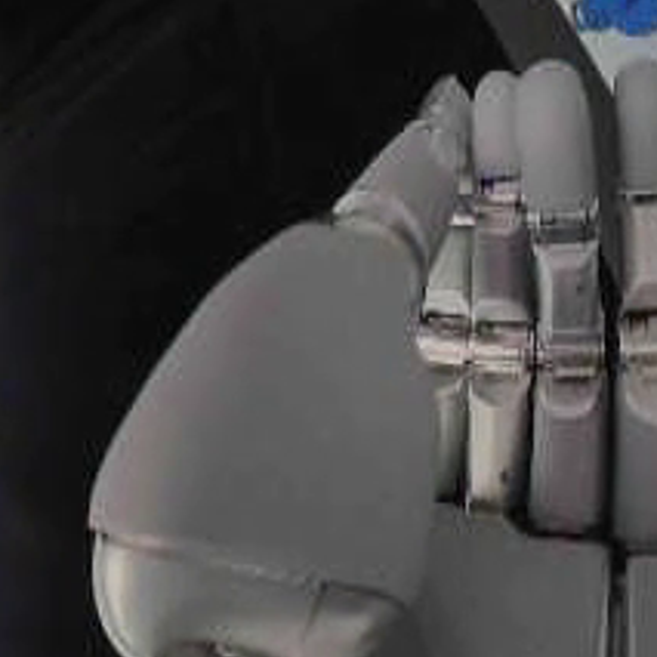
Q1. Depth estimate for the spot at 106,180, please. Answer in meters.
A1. 0.969 meters

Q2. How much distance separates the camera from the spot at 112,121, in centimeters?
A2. 102.3 centimeters

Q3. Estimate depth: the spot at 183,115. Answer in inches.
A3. 36.9 inches

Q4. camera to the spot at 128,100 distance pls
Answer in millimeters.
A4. 1026 millimeters

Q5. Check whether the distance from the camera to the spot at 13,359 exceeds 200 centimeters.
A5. No

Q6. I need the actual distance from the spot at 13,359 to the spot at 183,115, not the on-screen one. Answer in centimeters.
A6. 65.3 centimeters

